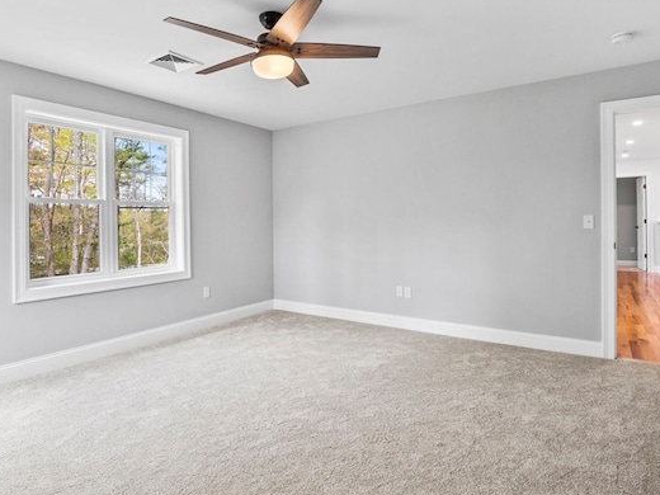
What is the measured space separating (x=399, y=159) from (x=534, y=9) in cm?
223

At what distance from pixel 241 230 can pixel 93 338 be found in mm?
2068

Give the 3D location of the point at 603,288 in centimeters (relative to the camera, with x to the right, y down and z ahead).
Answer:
(229, 34, 365)

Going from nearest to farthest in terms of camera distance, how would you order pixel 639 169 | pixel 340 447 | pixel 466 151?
pixel 340 447
pixel 466 151
pixel 639 169

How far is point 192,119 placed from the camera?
444 cm

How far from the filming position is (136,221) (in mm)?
4099

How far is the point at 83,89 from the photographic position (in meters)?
3.47

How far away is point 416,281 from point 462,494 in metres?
2.84

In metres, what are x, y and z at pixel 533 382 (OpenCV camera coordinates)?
(1.45, 0.96, 3.11)

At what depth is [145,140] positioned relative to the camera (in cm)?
410

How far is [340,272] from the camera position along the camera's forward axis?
5110 millimetres

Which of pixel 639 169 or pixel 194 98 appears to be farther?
pixel 639 169

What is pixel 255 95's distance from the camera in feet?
13.0

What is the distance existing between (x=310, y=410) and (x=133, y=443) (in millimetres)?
1015

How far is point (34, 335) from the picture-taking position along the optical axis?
324 cm

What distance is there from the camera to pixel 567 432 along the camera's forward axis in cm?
240

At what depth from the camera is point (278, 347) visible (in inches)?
156

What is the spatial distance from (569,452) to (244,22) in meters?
3.00

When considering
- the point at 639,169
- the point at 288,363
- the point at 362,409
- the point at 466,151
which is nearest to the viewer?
the point at 362,409

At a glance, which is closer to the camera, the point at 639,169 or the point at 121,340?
the point at 121,340

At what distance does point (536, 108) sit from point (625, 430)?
270 cm

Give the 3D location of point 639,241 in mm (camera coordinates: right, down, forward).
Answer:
(6803, -152, 9592)

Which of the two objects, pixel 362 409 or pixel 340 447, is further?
pixel 362 409
